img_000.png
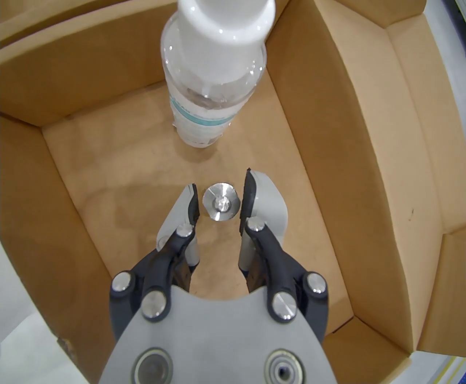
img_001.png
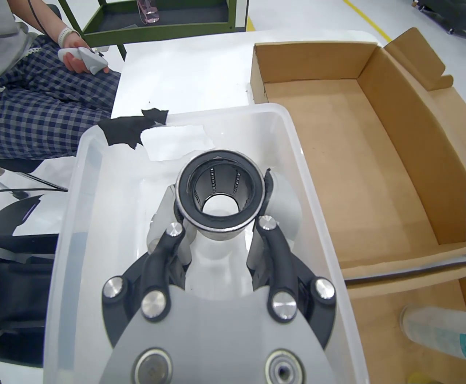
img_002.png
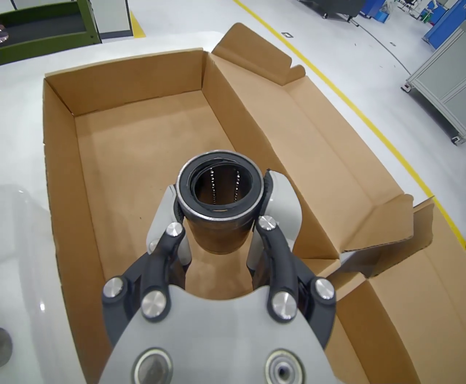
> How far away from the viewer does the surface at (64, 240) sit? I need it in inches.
5
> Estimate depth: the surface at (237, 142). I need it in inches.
10
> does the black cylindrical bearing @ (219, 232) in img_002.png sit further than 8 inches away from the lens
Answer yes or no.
no
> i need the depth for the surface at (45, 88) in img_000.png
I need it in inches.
4
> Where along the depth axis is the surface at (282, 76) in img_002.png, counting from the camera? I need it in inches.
14
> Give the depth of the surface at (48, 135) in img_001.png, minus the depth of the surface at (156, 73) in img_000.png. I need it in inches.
9
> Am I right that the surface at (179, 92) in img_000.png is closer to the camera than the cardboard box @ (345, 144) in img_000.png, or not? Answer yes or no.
yes
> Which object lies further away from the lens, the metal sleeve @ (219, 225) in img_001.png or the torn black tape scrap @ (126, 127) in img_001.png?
torn black tape scrap
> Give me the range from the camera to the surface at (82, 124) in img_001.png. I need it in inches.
15
